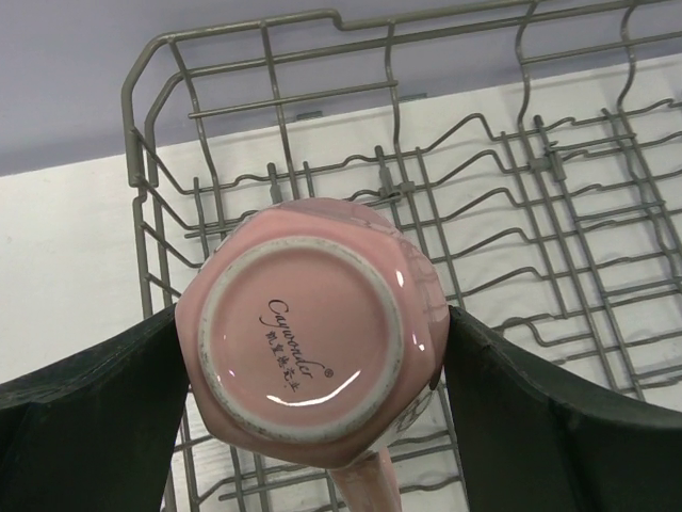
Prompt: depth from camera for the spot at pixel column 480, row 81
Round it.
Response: 0.37 m

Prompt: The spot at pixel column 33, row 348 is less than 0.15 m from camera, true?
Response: Nope

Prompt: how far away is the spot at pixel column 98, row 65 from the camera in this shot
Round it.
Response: 0.29 m

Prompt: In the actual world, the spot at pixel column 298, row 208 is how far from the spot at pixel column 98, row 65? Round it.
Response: 0.25 m

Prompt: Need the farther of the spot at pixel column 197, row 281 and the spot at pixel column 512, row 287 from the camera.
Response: The spot at pixel column 512, row 287

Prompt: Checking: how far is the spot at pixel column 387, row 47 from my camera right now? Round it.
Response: 0.32 m

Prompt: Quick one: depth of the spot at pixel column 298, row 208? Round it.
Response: 0.11 m

